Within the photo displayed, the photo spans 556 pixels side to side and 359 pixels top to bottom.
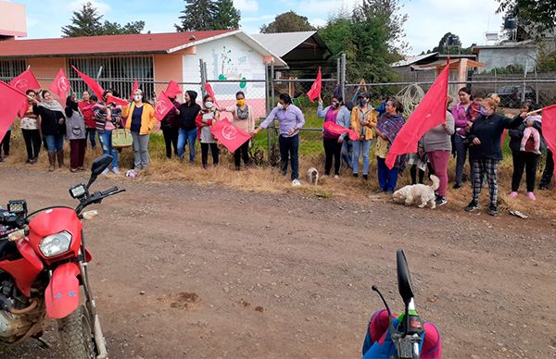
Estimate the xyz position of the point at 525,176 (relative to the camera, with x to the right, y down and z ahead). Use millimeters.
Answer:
(4398, -58, 9117)

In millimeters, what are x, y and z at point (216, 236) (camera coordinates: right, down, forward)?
(-785, 726, 6543)

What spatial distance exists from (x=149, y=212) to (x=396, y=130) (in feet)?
14.0

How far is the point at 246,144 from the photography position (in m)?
10.6

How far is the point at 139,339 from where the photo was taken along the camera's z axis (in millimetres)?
4105

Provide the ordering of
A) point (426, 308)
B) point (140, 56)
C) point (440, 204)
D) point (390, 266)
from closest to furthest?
point (426, 308) < point (390, 266) < point (440, 204) < point (140, 56)

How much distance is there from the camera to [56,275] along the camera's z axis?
2979 mm

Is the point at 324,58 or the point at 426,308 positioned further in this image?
the point at 324,58

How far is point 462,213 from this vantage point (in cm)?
775

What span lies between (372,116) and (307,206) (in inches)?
97.5

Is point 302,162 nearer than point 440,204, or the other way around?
point 440,204

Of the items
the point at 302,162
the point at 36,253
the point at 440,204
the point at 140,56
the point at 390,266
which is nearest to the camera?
the point at 36,253

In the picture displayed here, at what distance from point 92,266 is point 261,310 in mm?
2137

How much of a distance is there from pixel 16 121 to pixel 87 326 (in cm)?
1421

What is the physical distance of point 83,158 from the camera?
1104 cm

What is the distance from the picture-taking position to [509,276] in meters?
5.44

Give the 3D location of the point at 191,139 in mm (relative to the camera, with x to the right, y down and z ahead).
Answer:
(-1818, -846, 10781)

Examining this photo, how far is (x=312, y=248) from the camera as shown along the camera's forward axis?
6.15 metres

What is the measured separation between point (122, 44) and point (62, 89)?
9.31 metres

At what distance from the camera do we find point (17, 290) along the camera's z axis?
3.36 m

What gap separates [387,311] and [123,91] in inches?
733

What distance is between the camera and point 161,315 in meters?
4.48

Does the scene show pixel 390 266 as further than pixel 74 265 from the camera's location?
Yes
